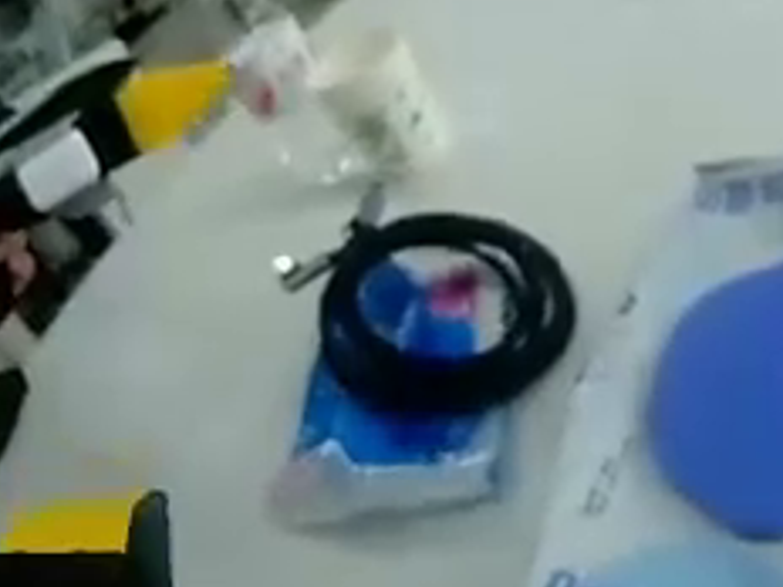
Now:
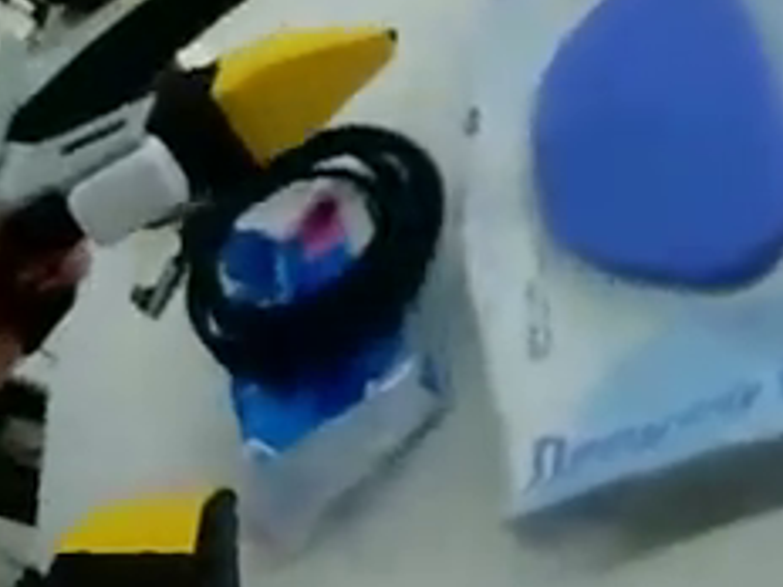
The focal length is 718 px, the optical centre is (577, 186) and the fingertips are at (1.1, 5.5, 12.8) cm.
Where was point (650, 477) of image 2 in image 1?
out of view
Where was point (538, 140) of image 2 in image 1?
[668, 351]
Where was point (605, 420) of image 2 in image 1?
[614, 581]
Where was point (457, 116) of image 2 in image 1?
[616, 292]
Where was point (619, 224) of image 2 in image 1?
[695, 449]
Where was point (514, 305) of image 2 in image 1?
[590, 467]
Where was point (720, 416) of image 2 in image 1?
out of view
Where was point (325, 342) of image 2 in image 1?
[424, 398]
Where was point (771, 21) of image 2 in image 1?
out of view
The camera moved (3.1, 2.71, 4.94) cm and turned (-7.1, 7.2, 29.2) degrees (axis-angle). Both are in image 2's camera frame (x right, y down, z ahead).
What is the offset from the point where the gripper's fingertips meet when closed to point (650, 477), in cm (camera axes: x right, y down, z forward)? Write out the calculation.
Same point in image 1: out of view, so can't triangulate
Estimated depth ≈ 13.3 cm
Right of the camera ≈ 1.4 cm
Down from the camera ≈ 5.8 cm
From the fingertips = (right, down, depth) - fingertips = (1.4, 5.8, 13.3) - (1.1, 5.5, 12.8) = (0.3, 0.3, 0.5) cm
If I closed now, would that point be between the fingertips? maybe
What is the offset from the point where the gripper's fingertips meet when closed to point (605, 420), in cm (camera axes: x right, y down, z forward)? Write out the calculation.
Same point in image 1: (614, 581)
Lens distortion: too large to triangulate
Estimated depth ≈ 15.9 cm
Right of the camera ≈ 0.6 cm
Down from the camera ≈ 5.4 cm
From the fingertips = (right, down, depth) - fingertips = (0.6, 5.4, 15.9) - (1.1, 5.5, 12.8) = (-0.5, -0.1, 3.1) cm
If I closed now, would that point be between the fingertips? no
